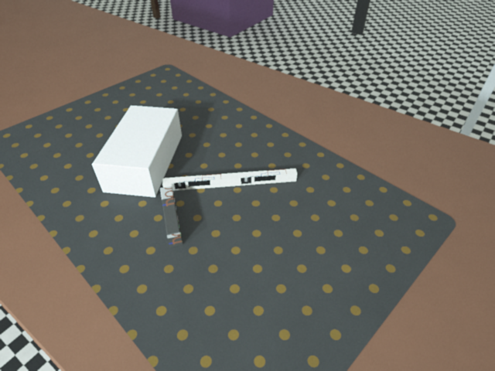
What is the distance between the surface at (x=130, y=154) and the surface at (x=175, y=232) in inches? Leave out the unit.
4.4
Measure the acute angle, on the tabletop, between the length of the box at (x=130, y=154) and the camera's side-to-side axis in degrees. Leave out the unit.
82
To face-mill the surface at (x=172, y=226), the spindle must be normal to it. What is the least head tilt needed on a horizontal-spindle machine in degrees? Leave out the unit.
90
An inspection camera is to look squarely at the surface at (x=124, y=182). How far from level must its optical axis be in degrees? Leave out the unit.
0
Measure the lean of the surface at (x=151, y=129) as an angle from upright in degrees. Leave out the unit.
90
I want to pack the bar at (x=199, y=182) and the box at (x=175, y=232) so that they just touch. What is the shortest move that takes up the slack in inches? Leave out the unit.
0.5
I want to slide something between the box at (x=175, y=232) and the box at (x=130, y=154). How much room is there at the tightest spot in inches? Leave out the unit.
0.4
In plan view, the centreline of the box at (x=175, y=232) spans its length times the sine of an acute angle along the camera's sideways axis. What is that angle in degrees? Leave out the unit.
15
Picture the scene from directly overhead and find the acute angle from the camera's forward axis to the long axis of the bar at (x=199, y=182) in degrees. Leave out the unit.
84
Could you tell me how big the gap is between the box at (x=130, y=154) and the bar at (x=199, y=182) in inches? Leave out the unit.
0.2
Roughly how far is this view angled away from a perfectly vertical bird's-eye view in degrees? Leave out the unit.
45
